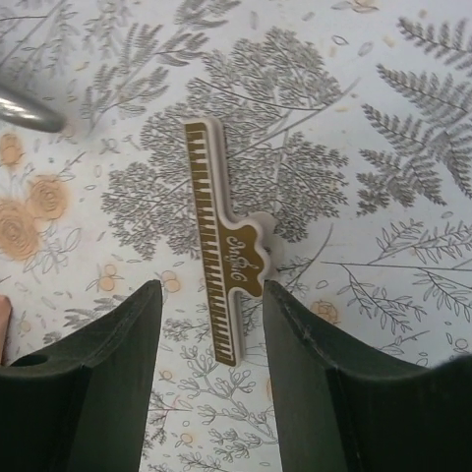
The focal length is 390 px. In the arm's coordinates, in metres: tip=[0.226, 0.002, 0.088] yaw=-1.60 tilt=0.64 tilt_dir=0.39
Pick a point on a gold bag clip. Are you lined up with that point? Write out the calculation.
Gold bag clip: at (224, 266)
Where the gripper would land, going straight down: (246, 246)
Gap right in the picture ≈ -0.014 m
Gap up in the picture ≈ -0.015 m
Picture right, in the arm's axes = (cos(yaw), sin(yaw)) = (cos(-1.60), sin(-1.60)) = (-0.029, -1.000)
Picture up, in the arm's axes = (-sin(yaw), cos(yaw)) = (1.000, -0.029)
Move = gap right * picture right + gap up * picture up = -0.014 * (-0.029, -1.000) + (-0.015) * (1.000, -0.029) = (-0.015, 0.014) m
New position = tip + move = (0.226, 0.002) + (-0.015, 0.014) = (0.211, 0.016) m
Length of the move = sqrt((-0.015)^2 + 0.014^2) = 0.021 m
Lined up (within 0.02 m)? 0.021 >= 0.02, so no
